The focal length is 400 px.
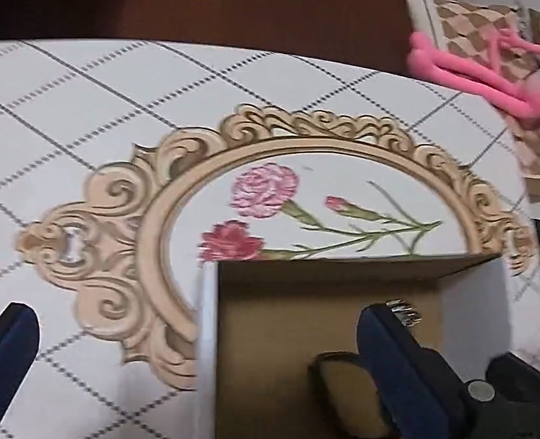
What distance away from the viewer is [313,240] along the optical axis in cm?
26.7

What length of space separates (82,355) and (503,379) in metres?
0.221

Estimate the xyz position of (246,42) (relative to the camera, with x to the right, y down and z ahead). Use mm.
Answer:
(-44, -420, 887)

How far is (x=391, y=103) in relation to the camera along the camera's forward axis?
0.324 m

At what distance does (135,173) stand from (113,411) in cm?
15.4

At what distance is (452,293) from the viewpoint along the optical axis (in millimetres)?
259

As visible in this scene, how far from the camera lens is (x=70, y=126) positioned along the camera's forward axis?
25.0 cm

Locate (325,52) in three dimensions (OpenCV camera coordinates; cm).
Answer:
(15.2, -41.1, 93.8)

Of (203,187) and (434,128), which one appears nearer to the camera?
(203,187)

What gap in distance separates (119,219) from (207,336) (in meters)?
0.115

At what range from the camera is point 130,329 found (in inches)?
8.69

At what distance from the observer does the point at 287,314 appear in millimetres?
245

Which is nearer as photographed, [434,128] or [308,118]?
[308,118]

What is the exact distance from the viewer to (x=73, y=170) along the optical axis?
24.1 centimetres

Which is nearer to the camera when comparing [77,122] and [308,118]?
[77,122]

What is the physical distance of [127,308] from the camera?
22.4 cm

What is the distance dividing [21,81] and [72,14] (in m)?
0.729
